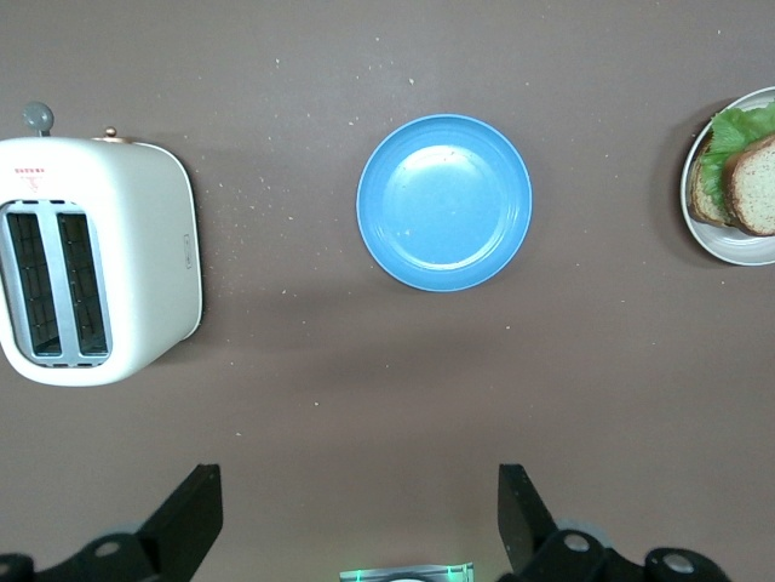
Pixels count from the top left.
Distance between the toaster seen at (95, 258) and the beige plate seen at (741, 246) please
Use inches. roughly 27.5 inches
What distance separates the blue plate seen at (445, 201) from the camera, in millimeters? Roughly 548 millimeters.
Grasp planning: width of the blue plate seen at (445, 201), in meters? My estimate is 0.200 meters.
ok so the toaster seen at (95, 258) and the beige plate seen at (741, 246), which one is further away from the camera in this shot It's the beige plate.
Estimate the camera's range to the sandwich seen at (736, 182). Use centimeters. The sandwich seen at (736, 182) sits about 49.6 centimeters away.
